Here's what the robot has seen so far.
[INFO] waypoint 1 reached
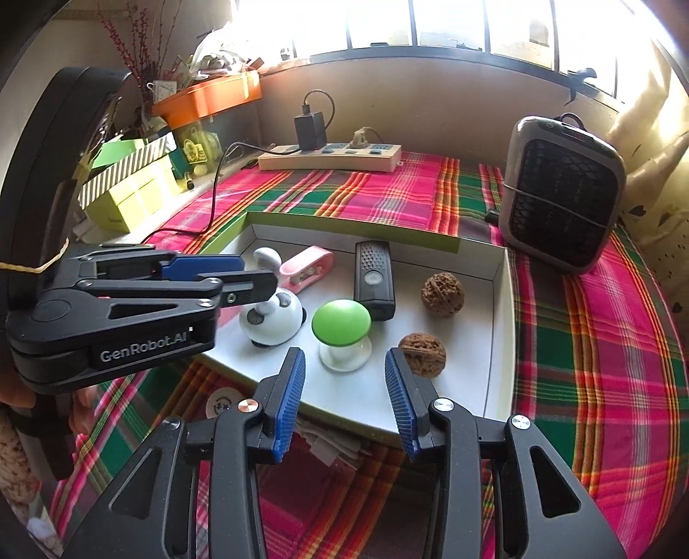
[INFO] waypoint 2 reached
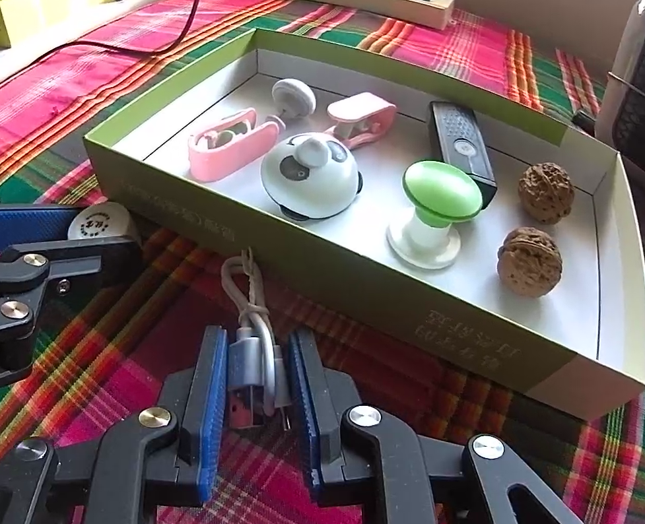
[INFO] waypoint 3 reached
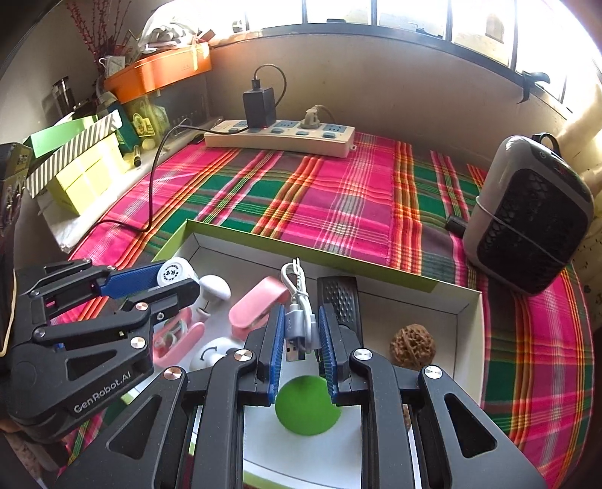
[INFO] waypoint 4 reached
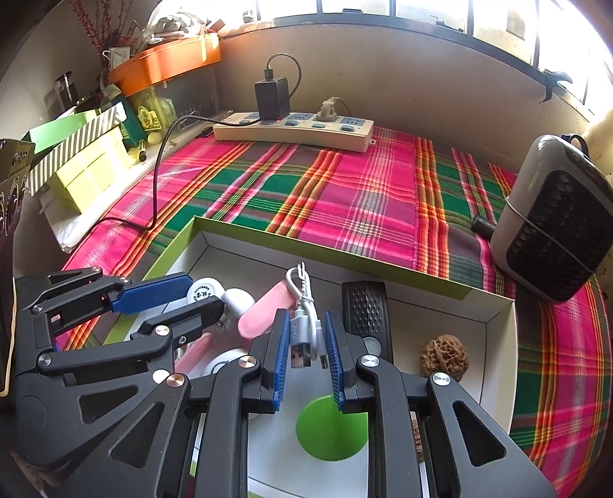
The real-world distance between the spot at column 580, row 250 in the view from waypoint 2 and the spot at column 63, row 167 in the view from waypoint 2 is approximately 28.0 cm.
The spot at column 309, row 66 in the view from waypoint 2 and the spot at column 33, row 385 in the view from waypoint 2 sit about 22.9 cm from each other.
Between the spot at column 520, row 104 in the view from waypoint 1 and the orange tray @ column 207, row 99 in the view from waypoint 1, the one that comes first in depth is the spot at column 520, row 104 in the view from waypoint 1.
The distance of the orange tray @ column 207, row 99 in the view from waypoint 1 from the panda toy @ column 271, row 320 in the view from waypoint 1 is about 49.8 cm.
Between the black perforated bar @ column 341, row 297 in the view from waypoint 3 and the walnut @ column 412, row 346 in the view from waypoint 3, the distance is 5.5 cm.
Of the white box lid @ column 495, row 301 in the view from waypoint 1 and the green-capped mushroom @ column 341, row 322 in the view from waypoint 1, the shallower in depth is the green-capped mushroom.
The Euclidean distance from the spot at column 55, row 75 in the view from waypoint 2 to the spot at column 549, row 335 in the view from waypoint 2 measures 37.5 cm.
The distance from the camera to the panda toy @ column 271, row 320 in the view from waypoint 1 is 17.1 cm.
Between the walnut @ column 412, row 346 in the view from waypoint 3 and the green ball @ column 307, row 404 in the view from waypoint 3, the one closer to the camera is the green ball.
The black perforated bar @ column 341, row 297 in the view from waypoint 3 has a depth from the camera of 14.2 cm.
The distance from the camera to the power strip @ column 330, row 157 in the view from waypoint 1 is 38.6 cm.
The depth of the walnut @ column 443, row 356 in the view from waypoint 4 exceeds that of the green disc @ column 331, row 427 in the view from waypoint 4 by 2.1 cm.
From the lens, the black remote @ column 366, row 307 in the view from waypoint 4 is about 12.7 cm away.
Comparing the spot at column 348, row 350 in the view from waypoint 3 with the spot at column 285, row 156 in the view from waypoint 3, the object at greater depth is the spot at column 285, row 156 in the view from waypoint 3.
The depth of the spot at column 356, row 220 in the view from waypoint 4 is 20.6 cm.
